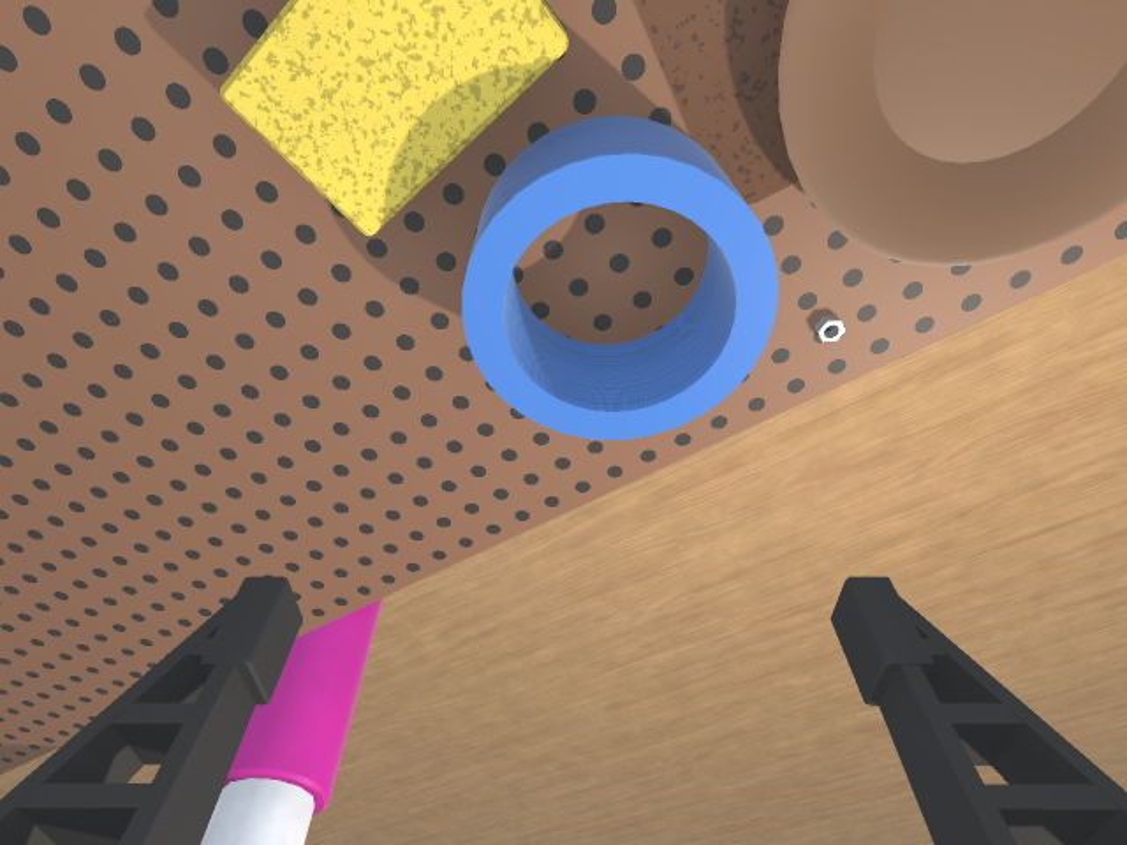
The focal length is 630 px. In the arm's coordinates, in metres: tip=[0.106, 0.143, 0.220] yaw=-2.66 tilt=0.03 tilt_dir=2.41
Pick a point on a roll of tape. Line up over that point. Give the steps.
Roll of tape: at (652, 363)
Going straight down, the gripper lands at: (561, 257)
Error right in the image ≈ 0.035 m
Error up in the image ≈ -0.034 m
Image right, in the arm's axes = (cos(yaw), sin(yaw)) = (cos(-2.66), sin(-2.66)) = (-0.886, -0.463)
Image up, in the arm's axes = (-sin(yaw), cos(yaw)) = (0.463, -0.886)
Move = error right * image right + error up * image up = 0.035 * (-0.886, -0.463) + (-0.034) * (0.463, -0.886) = (-0.047, 0.014) m
Goal = tip + move = (0.106, 0.143) + (-0.047, 0.014) = (0.059, 0.157) m
Distance to move = sqrt((-0.047)^2 + 0.014^2) = 0.049 m
Lined up already (within 0.02 m)? 0.049 >= 0.02, so no
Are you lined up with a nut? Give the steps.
Nut: at (833, 331)
Going straight down, the gripper lands at: (561, 257)
Error right in the image ≈ 0.113 m
Error up in the image ≈ -0.032 m
Image right, in the arm's axes = (cos(yaw), sin(yaw)) = (cos(-2.66), sin(-2.66)) = (-0.886, -0.463)
Image up, in the arm's axes = (-sin(yaw), cos(yaw)) = (0.463, -0.886)
Move = error right * image right + error up * image up = 0.113 * (-0.886, -0.463) + (-0.032) * (0.463, -0.886) = (-0.115, -0.024) m
Goal = tip + move = (0.106, 0.143) + (-0.115, -0.024) = (-0.009, 0.119) m
Distance to move = sqrt((-0.115)^2 + (-0.024)^2) = 0.117 m
Lined up (within 0.02 m)? 0.117 >= 0.02, so no
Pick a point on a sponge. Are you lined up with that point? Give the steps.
Sponge: at (388, 88)
Going straight down, the gripper lands at: (561, 257)
Error right in the image ≈ -0.052 m
Error up in the image ≈ 0.063 m
Image right, in the arm's axes = (cos(yaw), sin(yaw)) = (cos(-2.66), sin(-2.66)) = (-0.886, -0.463)
Image up, in the arm's axes = (-sin(yaw), cos(yaw)) = (0.463, -0.886)
Move = error right * image right + error up * image up = -0.052 * (-0.886, -0.463) + 0.063 * (0.463, -0.886) = (0.075, -0.032) m
Goal = tip + move = (0.106, 0.143) + (0.075, -0.032) = (0.181, 0.111) m
Distance to move = sqrt(0.075^2 + (-0.032)^2) = 0.082 m
Lined up (within 0.02 m)? 0.082 >= 0.02, so no
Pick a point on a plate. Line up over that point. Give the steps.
Plate: at (957, 122)
Going straight down, the gripper lands at: (561, 257)
Error right in the image ≈ 0.133 m
Error up in the image ≈ 0.049 m
Image right, in the arm's axes = (cos(yaw), sin(yaw)) = (cos(-2.66), sin(-2.66)) = (-0.886, -0.463)
Image up, in the arm's axes = (-sin(yaw), cos(yaw)) = (0.463, -0.886)
Move = error right * image right + error up * image up = 0.133 * (-0.886, -0.463) + 0.049 * (0.463, -0.886) = (-0.095, -0.105) m
Goal = tip + move = (0.106, 0.143) + (-0.095, -0.105) = (0.011, 0.038) m
Distance to move = sqrt((-0.095)^2 + (-0.105)^2) = 0.142 m
Lined up already (within 0.02 m)? 0.142 >= 0.02, so no
